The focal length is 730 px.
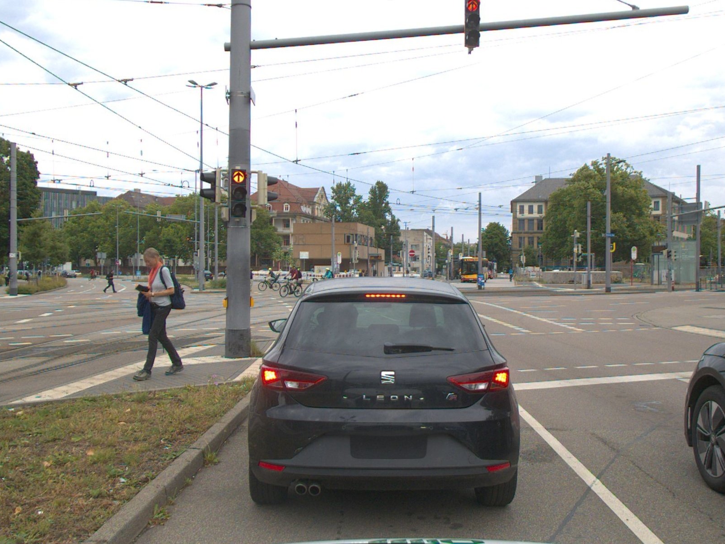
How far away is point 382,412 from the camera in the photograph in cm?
422

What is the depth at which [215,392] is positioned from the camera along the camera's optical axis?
876 centimetres

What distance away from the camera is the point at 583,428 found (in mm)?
7242

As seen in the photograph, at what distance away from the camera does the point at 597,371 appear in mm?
11690

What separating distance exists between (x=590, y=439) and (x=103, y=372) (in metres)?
7.76

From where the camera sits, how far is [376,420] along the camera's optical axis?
13.7 feet

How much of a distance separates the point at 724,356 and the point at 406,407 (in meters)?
2.62

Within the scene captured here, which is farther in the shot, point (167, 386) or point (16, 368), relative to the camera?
point (16, 368)

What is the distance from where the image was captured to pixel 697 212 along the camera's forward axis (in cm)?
5165

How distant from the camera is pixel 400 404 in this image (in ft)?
13.7

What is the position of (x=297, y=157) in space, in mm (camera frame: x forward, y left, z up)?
(28417, 2497, 4246)

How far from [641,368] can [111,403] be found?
8516 mm

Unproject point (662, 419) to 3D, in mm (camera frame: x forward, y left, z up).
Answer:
(7687, -3193, -1495)

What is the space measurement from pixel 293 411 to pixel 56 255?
7652 centimetres

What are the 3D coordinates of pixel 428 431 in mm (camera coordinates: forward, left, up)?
(4107, -371, -852)

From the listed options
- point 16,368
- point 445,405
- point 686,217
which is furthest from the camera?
point 686,217

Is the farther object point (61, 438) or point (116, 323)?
point (116, 323)

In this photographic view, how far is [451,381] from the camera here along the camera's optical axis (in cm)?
416

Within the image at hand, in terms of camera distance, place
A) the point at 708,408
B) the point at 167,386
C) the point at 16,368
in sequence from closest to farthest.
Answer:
the point at 708,408 < the point at 167,386 < the point at 16,368

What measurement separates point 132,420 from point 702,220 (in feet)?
170

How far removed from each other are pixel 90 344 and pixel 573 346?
10.8 m

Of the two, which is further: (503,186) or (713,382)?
(503,186)

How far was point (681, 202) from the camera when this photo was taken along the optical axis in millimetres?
52799
